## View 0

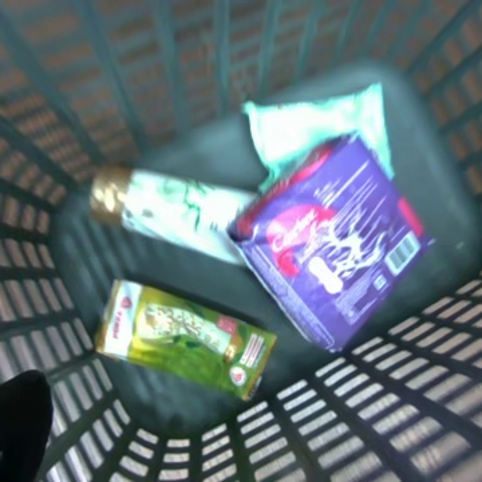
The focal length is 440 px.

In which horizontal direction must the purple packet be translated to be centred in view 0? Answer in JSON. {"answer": "left"}
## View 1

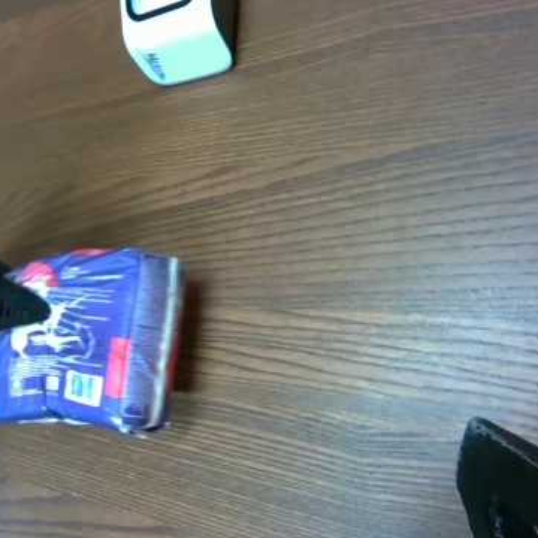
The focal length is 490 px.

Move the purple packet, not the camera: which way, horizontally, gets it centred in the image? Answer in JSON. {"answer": "right"}
